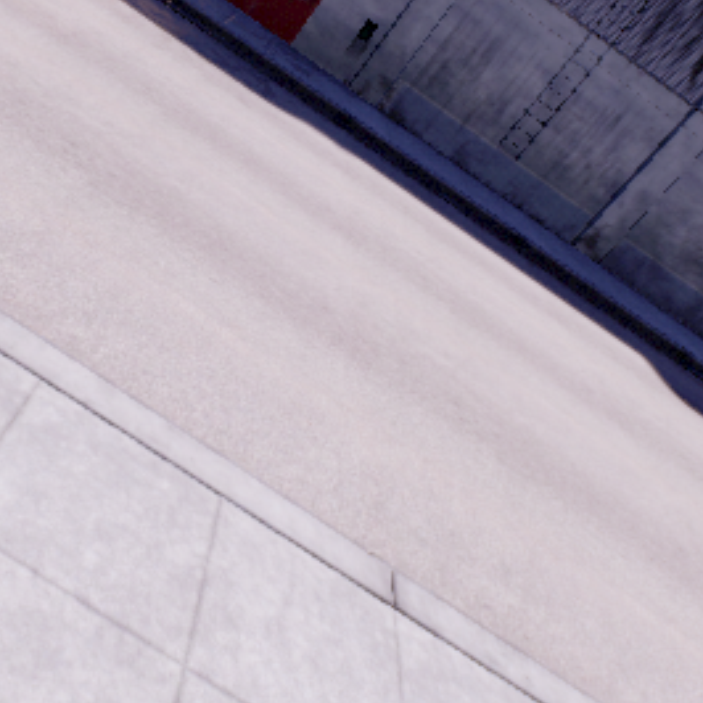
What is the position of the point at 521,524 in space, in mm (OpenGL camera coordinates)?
(1467, -1508, -8344)

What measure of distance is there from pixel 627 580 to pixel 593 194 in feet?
59.3

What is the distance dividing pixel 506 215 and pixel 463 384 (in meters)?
12.7

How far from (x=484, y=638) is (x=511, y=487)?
3.19 m

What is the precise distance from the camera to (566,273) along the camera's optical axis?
21237 mm

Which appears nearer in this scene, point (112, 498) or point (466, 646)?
point (112, 498)

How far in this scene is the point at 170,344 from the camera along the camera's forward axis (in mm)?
6527

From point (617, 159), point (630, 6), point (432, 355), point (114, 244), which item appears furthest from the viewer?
point (617, 159)

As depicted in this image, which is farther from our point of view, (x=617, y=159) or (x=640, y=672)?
(x=617, y=159)

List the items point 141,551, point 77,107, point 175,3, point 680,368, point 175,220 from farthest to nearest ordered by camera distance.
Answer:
point 680,368
point 175,3
point 77,107
point 175,220
point 141,551

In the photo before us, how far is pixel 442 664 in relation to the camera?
5.31 metres

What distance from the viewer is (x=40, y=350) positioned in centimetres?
485

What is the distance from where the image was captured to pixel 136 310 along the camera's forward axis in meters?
6.57

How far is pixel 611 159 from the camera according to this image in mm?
24753

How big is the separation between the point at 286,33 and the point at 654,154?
1077 centimetres

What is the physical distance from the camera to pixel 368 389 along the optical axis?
27.6 ft

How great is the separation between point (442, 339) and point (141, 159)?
4507 millimetres

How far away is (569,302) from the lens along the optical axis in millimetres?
19352

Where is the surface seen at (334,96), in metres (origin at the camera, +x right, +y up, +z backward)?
(-0.49, 6.35, -20.43)

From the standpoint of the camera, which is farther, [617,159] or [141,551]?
[617,159]

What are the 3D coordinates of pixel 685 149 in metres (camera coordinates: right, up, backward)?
(9.01, 5.74, -24.46)

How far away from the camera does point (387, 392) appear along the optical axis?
28.4ft

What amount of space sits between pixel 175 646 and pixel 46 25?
973cm
